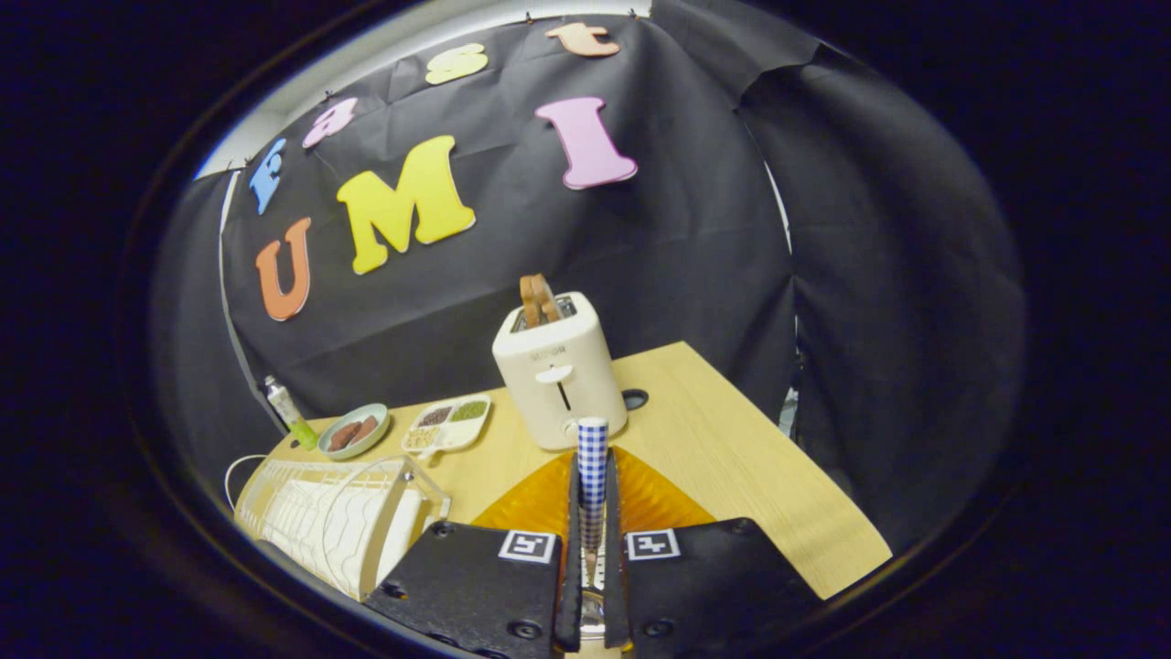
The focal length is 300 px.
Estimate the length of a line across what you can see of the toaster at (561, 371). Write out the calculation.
True span ~ 12.0 cm
Endpoints: (507, 388), (610, 357)
Span in pixels = sqrt((610 - 507)**2 + (388 - 357)**2) = 108 px
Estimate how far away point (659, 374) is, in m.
0.494
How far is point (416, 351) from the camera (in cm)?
60.4
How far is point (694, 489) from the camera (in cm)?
23.6
